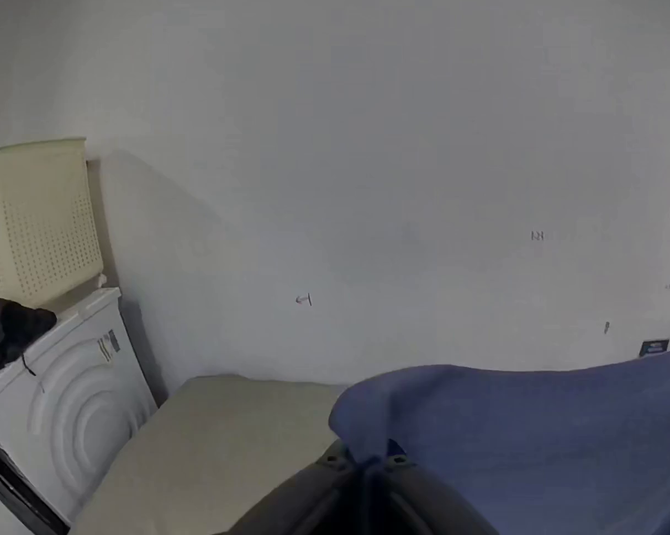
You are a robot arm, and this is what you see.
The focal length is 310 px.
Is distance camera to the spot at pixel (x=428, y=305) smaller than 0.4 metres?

No

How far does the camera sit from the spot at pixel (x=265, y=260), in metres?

Approx. 0.874 metres

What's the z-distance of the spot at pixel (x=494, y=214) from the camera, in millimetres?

Approx. 736 millimetres

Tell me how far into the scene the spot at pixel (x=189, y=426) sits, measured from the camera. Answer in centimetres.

Approx. 73.1 centimetres

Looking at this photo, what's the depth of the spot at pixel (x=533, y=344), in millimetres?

Approx. 810 millimetres

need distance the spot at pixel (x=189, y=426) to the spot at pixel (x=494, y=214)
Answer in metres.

Approx. 0.994 metres

